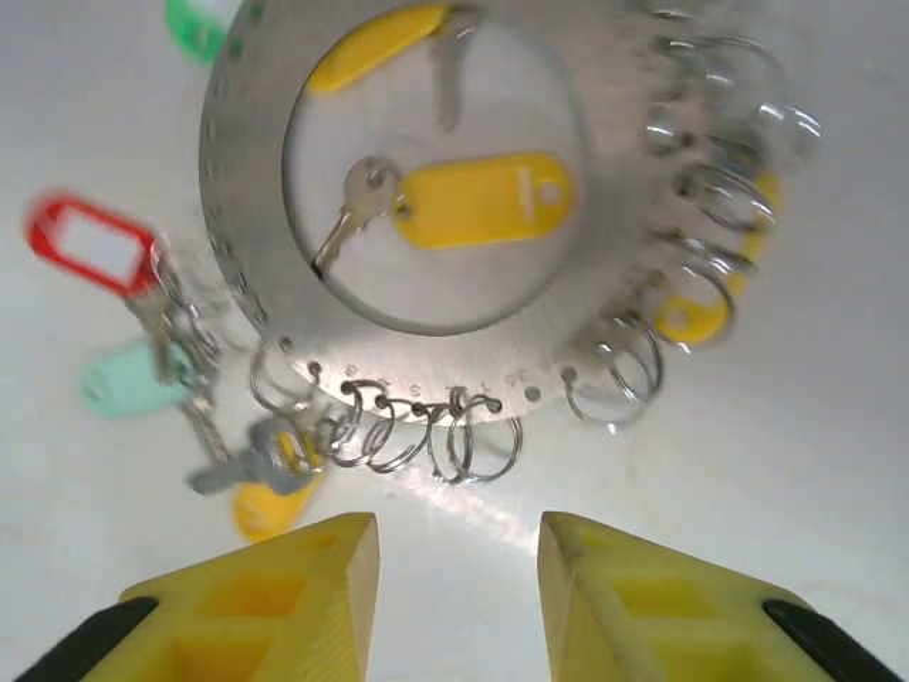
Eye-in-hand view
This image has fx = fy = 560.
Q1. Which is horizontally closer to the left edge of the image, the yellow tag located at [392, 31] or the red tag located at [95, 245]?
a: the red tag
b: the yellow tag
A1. a

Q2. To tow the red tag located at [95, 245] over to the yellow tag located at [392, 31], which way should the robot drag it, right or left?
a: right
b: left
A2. a

